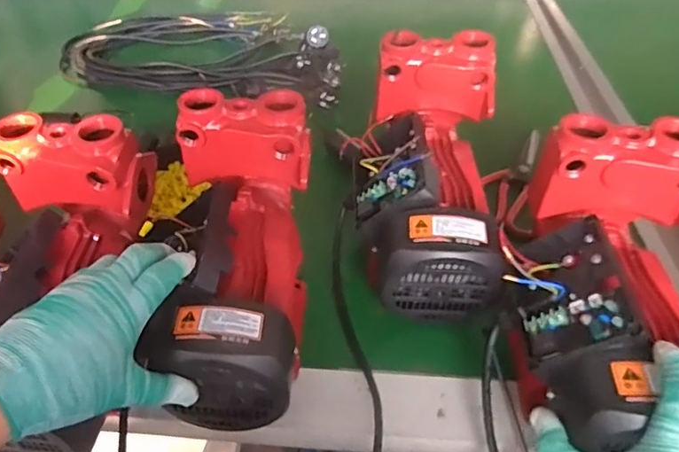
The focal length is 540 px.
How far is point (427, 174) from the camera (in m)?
0.502
